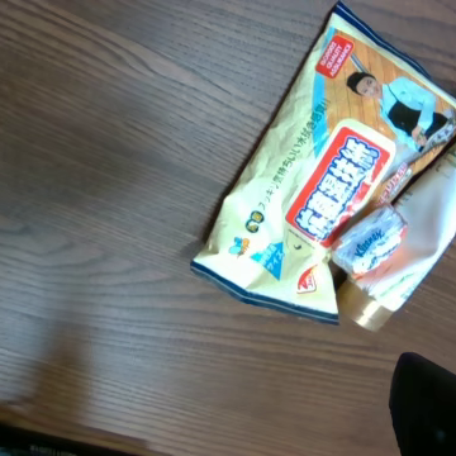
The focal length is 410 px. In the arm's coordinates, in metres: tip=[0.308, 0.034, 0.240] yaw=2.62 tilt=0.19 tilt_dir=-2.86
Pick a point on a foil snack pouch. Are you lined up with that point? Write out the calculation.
Foil snack pouch: pixel (367, 120)
Where the gripper would land: (130, 173)
Offset right in the picture ≈ 0.186 m
Offset up in the picture ≈ 0.043 m
Picture right, in the arm's axes = (cos(yaw), sin(yaw)) = (cos(2.62), sin(2.62)) = (-0.867, 0.498)
Picture up, in the arm's axes = (-sin(yaw), cos(yaw)) = (-0.498, -0.867)
Move = offset right × picture right + offset up × picture up = 0.186 × (-0.867, 0.498) + 0.043 × (-0.498, -0.867) = (-0.183, 0.055) m
New position = tip + move = (0.308, 0.034) + (-0.183, 0.055) = (0.125, 0.089) m
Length of the move = √((-0.183)² + 0.055²) = 0.191 m
Lined up (within 0.02 m)? 0.191 ≥ 0.02, so no
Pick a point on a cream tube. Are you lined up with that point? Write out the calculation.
Cream tube: pixel (432, 204)
Where the gripper would land: (130, 173)
Offset right in the picture ≈ 0.243 m
Offset up in the picture ≈ -0.021 m
Picture right, in the arm's axes = (cos(yaw), sin(yaw)) = (cos(2.62), sin(2.62)) = (-0.867, 0.498)
Picture up, in the arm's axes = (-sin(yaw), cos(yaw)) = (-0.498, -0.867)
Move = offset right × picture right + offset up × picture up = 0.243 × (-0.867, 0.498) + (-0.021) × (-0.498, -0.867) = (-0.200, 0.139) m
New position = tip + move = (0.308, 0.034) + (-0.200, 0.139) = (0.108, 0.173) m
Length of the move = √((-0.200)² + 0.139²) = 0.244 m
Lined up (within 0.02 m)? 0.244 ≥ 0.02, so no
